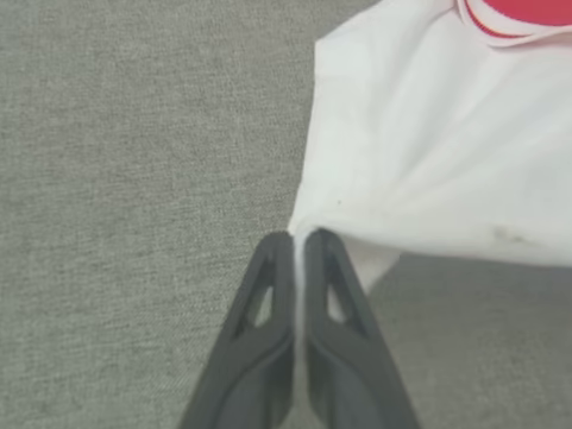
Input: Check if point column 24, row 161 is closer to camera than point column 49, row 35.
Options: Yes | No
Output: Yes
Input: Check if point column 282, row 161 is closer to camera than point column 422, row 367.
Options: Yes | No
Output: No
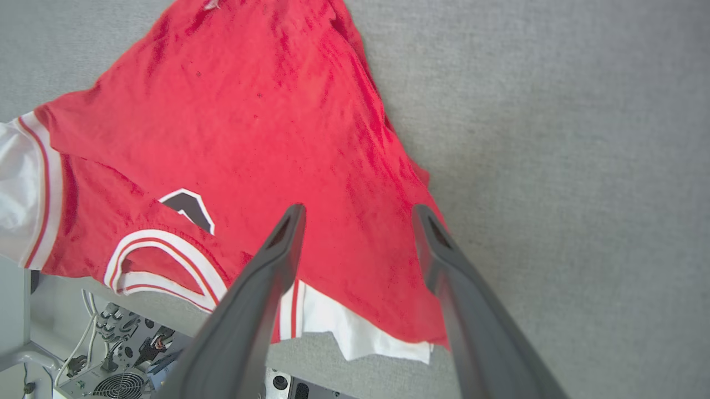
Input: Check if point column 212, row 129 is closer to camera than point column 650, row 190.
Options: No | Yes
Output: No
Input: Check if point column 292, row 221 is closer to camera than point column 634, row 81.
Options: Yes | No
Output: Yes
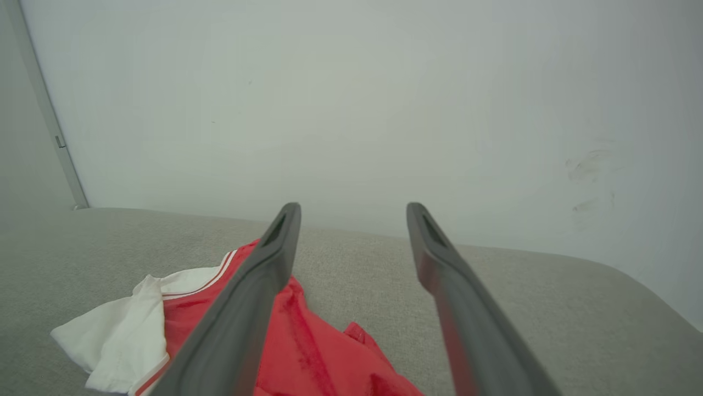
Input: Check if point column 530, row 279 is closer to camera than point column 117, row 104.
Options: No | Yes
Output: Yes
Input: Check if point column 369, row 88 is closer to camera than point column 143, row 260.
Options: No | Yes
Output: No
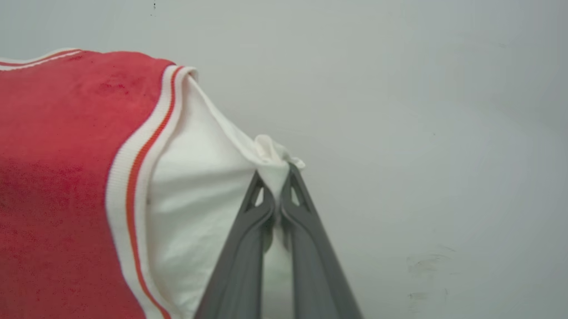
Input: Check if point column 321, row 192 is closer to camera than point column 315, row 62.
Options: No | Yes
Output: No
